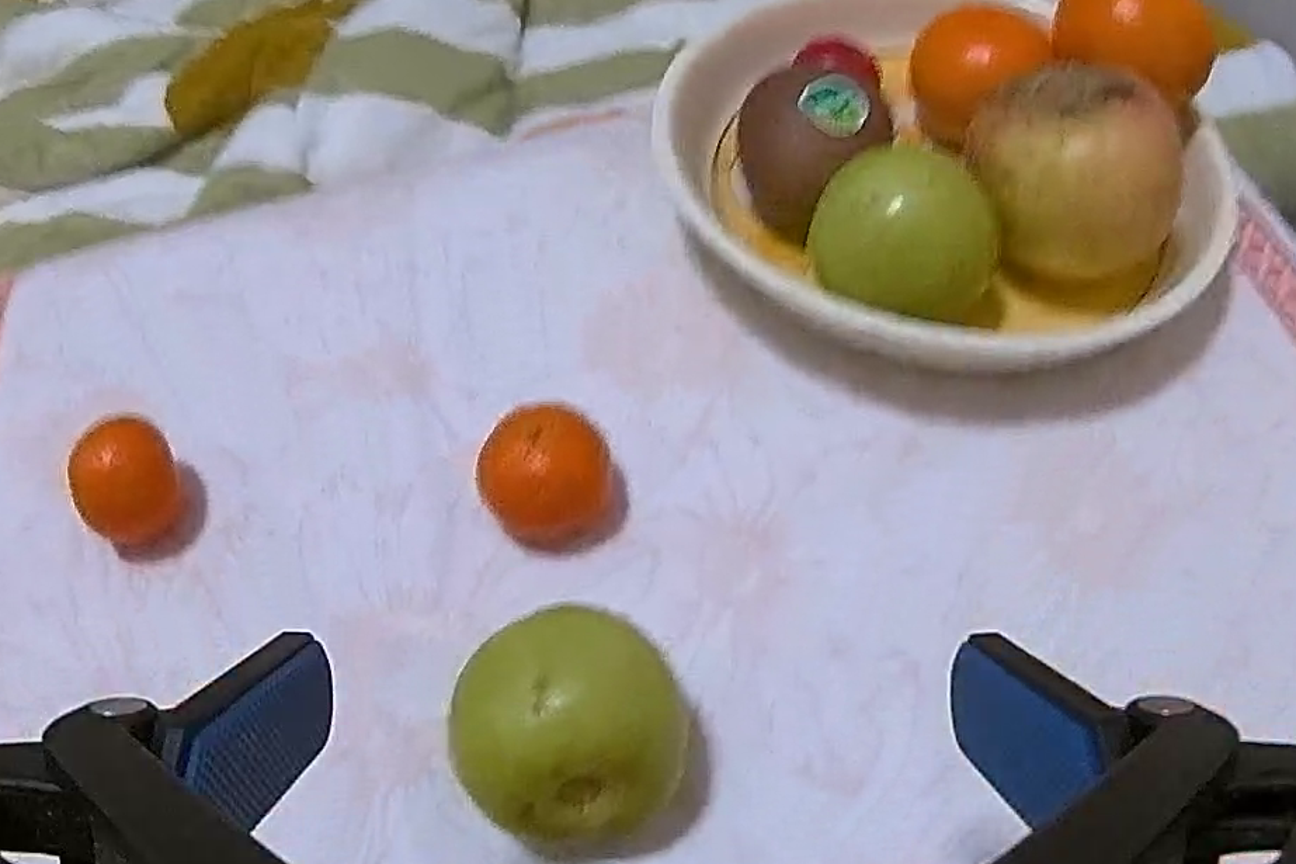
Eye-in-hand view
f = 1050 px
- Would shoving the cloth near (367, 322) rightward bring it closer to the middle of the picture?
= yes
- If a spotlight crossed the photo starting at the right edge, would it light the cloth near (367, 322) after or before lighting the centre?
= after
- If the cream bowl near (942, 342) is the target, which direction of camera turn would worsen the aim, right or left?
= left
